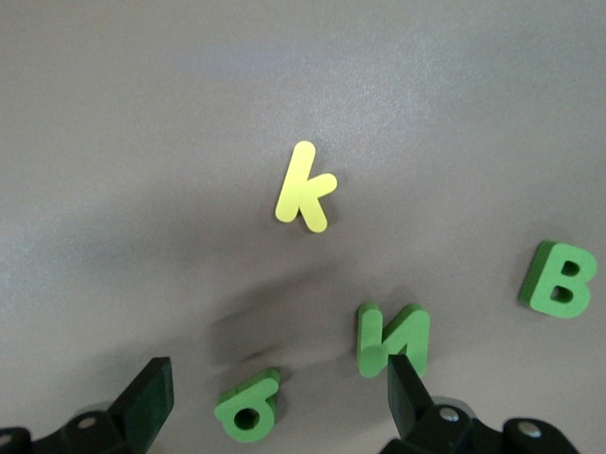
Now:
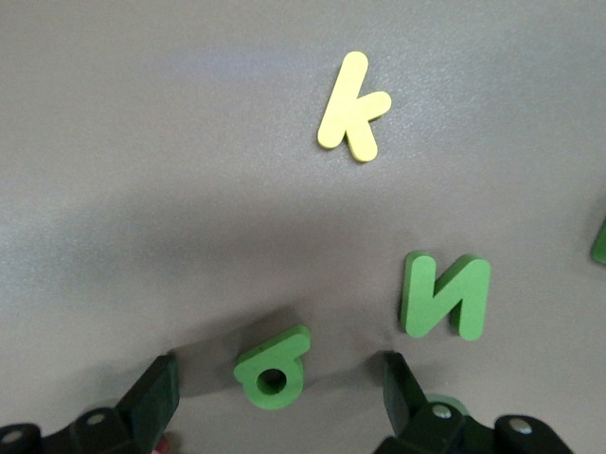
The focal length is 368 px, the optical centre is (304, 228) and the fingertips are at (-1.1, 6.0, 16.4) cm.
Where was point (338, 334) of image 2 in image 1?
[303, 376]
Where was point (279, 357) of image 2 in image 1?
[253, 398]
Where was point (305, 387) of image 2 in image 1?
[275, 424]
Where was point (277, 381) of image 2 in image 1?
[252, 418]
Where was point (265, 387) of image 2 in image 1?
[241, 423]
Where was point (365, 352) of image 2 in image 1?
[326, 395]
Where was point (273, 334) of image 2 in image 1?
[247, 378]
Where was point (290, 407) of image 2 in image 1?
[263, 441]
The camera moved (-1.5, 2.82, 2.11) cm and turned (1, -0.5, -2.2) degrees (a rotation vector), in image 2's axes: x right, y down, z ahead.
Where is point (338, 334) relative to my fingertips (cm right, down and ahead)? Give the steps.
Match in image 1: (303, 376)
Lens distortion: small
Corrected for the turn = (303, 376) rotated by (-1, 0.5, 2.2) degrees = (300, 383)
Parallax in y = 383 - 334 = 49 px
Pixels from centre = 383 - 228 = 155 px
Depth = (focal length * move down - pixels from centre * move ahead) / parallax = (368 * 2.82 - 155 * 2.11) / 49 = (1037.76 - 327.05) / 49 = 710.71 / 49 = 14.5 cm
Right of the camera = (x - centre x) * depth / focal length = (338 - 304) * 14.5 / 368 = 1.3 cm
Down from the camera = (y - centre y) * depth / focal length = (334 - 228) * 14.5 / 368 = 4.2 cm
From the fingertips = (right, down, depth) - fingertips = (1.3, 4.2, 14.5) - (-1.1, 6.0, 16.4) = (2.4, -1.8, -1.9) cm
Between the fingers? no
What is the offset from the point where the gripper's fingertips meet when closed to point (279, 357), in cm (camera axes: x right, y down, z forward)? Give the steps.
Match in image 1: (253, 398)
Lens distortion: small
Corrected for the turn = (253, 398) rotated by (-1, 0.5, 2.2) degrees = (249, 404)
Parallax in y = 404 - 357 = 47 px
Pixels from centre = 404 - 228 = 176 px
Depth = (focal length * move down - pixels from centre * move ahead) / parallax = (368 * 2.82 - 176 * 2.11) / 47 = (1037.76 - 371.36) / 47 = 666.4 / 47 = 14.2 cm
Right of the camera = (x - centre x) * depth / focal length = (279 - 304) * 14.2 / 368 = -1.0 cm
Down from the camera = (y - centre y) * depth / focal length = (357 - 228) * 14.2 / 368 = 5.0 cm
From the fingertips = (right, down, depth) - fingertips = (-1.0, 5.0, 14.2) - (-1.1, 6.0, 16.4) = (0.1, -1.0, -2.2) cm
Between the fingers? maybe
